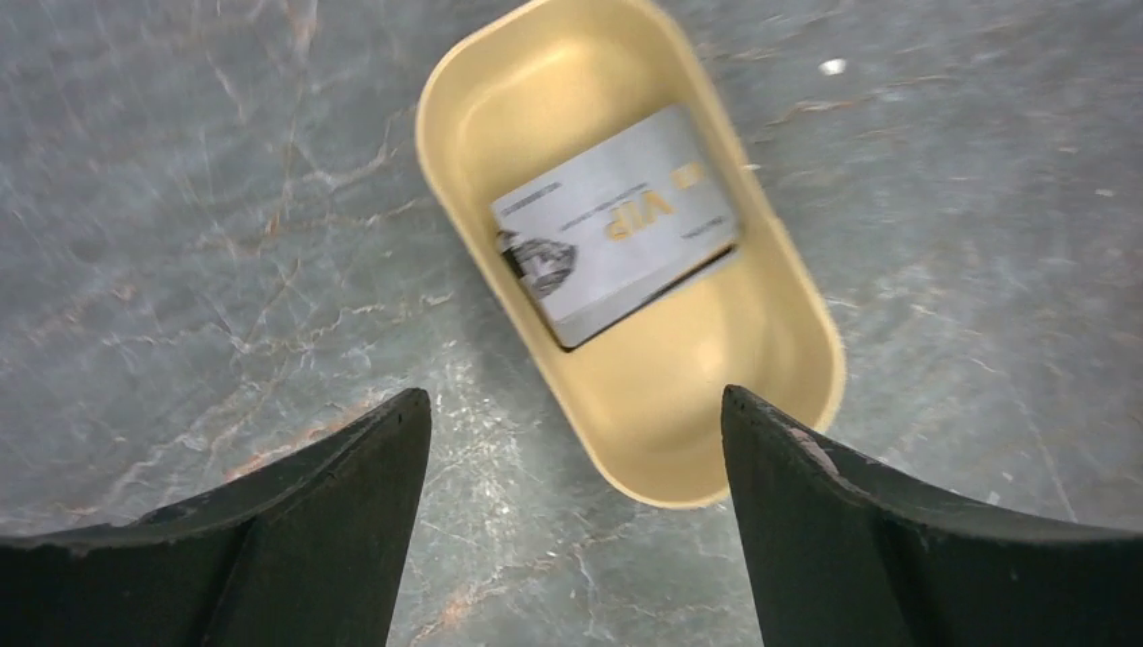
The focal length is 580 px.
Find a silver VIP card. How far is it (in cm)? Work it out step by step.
Location: (620, 221)
Endpoints: (522, 280), (713, 174)
Size in pixels = √((713 - 522)² + (280 - 174)²) = 218 px
Real size ≈ 8.6 cm
Depth = focal length · real size / size in pixels = 580 · 8.6 / 218 = 22.9 cm
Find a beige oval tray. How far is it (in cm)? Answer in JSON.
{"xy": [577, 64], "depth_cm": 23.1}
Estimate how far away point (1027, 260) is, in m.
0.258
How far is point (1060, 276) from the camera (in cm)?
25.9
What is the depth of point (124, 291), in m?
0.245
